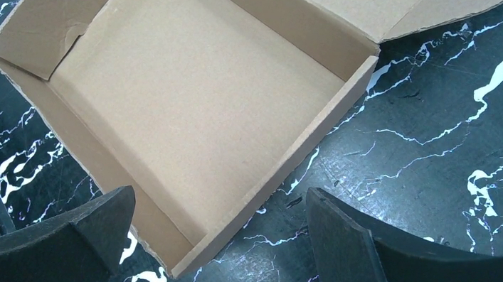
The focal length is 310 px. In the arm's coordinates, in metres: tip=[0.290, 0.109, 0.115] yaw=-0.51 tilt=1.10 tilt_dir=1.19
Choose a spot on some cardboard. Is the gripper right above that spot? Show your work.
Cardboard: pixel (190, 81)
Going straight down, the gripper lands at: (237, 199)
Error right in the picture ≈ -0.054 m
Error up in the picture ≈ 0.109 m
Picture right, in the arm's axes = (cos(yaw), sin(yaw)) = (cos(-0.51), sin(-0.51)) = (0.873, -0.488)
Picture up, in the arm's axes = (-sin(yaw), cos(yaw)) = (0.488, 0.873)
Move = error right * picture right + error up * picture up = -0.054 * (0.873, -0.488) + 0.109 * (0.488, 0.873) = (0.006, 0.122) m
New position = tip + move = (0.290, 0.109) + (0.006, 0.122) = (0.296, 0.231) m
Length of the move = sqrt(0.006^2 + 0.122^2) = 0.122 m
Lined up (within 0.02 m)? 0.122 >= 0.02, so no
